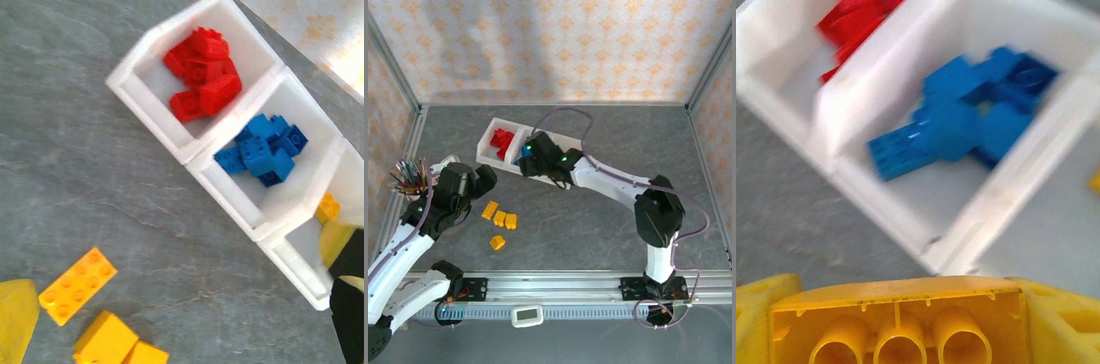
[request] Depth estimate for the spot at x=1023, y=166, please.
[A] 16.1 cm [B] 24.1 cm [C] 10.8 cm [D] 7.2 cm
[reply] A
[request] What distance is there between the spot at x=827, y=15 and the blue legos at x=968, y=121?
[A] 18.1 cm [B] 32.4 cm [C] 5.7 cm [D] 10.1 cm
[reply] A
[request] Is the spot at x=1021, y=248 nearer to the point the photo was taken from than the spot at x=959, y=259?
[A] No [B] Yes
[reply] A
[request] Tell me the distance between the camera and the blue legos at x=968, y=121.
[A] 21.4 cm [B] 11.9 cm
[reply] A
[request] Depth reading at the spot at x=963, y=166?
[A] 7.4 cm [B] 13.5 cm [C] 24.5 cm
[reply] C
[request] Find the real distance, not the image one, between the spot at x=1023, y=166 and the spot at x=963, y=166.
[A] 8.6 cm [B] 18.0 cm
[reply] A
